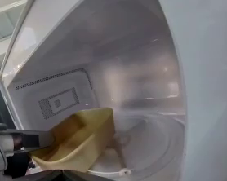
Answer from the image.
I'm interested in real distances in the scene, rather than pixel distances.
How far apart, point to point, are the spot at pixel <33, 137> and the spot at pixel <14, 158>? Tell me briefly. Approximately 5.2 cm.
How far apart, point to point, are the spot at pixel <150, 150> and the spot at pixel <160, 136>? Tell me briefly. Approximately 4.6 cm.
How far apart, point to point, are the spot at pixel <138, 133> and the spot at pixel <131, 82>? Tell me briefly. Approximately 16.0 cm.
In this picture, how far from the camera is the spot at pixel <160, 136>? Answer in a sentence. It's about 23.7 cm away.
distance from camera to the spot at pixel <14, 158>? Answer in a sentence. The camera is 12.9 cm from the spot at pixel <14, 158>.
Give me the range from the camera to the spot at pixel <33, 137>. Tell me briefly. Roughly 14.8 cm from the viewpoint.
